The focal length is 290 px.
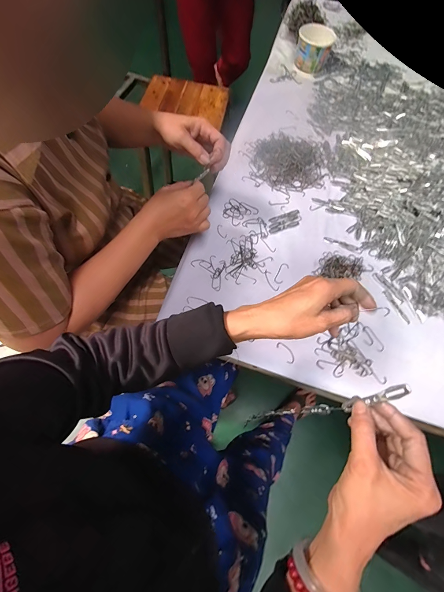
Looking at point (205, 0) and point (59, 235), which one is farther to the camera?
point (205, 0)

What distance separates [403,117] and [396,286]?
0.425 metres

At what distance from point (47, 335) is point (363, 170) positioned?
26.44 inches

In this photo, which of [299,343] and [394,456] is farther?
[299,343]

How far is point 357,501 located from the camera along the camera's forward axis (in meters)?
0.234

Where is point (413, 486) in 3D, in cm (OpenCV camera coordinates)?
(15.0, 14.9, 22.6)

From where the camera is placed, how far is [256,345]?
0.479 m

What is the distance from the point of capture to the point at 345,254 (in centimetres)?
56.2

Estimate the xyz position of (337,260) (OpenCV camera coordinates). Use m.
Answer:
(0.220, -0.067, 0.551)

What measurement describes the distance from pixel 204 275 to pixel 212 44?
159.2 cm

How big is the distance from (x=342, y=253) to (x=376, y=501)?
42.9 cm

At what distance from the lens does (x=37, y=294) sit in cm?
30.4

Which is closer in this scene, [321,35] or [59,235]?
[59,235]

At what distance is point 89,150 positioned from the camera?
40.0 cm

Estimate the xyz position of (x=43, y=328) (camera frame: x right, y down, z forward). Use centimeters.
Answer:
(-20.7, 3.8, 33.7)

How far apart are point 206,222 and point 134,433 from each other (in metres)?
0.346

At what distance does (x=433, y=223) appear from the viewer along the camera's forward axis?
57.4 cm

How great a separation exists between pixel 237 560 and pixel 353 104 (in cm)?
96.6

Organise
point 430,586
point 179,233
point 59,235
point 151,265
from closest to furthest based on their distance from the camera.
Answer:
point 59,235 → point 179,233 → point 151,265 → point 430,586

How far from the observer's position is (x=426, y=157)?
600 millimetres

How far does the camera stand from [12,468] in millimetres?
202

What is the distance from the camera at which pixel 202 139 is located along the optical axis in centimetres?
46.4

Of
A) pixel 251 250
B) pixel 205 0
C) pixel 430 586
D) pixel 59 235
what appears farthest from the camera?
pixel 205 0
